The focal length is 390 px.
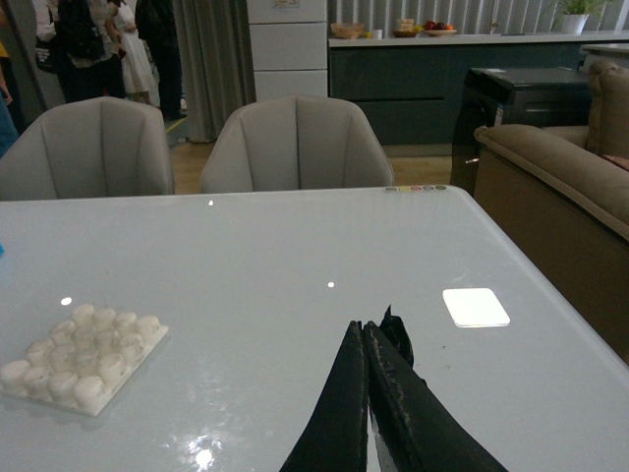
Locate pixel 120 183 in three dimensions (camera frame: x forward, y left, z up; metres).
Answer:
(1.027, 0.514, 0.151)

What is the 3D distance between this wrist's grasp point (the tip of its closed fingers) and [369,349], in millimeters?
15

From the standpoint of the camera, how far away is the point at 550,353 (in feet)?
1.492

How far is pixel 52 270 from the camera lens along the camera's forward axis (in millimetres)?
630

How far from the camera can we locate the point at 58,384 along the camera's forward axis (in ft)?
1.265

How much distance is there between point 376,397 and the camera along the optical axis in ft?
0.261

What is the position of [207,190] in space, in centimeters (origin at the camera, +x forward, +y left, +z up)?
(91.1, 24.9, 11.7)

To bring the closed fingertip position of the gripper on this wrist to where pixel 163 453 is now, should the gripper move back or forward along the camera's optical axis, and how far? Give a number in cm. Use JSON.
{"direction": "forward", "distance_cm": 25.7}

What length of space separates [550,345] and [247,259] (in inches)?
17.52

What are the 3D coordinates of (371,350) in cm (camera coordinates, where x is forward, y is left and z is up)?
(8.6, -1.2, -2.4)

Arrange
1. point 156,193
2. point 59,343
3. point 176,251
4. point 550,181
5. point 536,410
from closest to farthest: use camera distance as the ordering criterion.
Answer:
point 536,410, point 59,343, point 176,251, point 156,193, point 550,181

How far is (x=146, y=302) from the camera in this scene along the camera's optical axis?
21.64 inches

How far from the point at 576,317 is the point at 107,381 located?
1.861 feet

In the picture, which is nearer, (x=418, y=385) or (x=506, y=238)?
(x=418, y=385)

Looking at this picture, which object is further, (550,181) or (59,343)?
(550,181)

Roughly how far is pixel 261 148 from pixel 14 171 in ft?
2.096

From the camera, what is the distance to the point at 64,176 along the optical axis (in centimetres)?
104.2

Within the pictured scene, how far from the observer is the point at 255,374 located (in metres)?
0.435

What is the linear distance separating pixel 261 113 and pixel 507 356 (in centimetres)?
78.1

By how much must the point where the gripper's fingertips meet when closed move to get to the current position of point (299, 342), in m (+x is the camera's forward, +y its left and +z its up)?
(0.377, 0.027, -0.102)

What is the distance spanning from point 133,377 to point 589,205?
44.26 inches

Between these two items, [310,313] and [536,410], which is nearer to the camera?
[536,410]

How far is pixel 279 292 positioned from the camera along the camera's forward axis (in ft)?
1.860

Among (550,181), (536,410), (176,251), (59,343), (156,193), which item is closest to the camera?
(536,410)

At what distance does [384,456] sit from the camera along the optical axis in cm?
8.0

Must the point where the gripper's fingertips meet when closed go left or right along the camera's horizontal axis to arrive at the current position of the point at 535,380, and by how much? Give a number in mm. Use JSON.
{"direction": "right", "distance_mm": 232}

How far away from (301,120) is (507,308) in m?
0.677
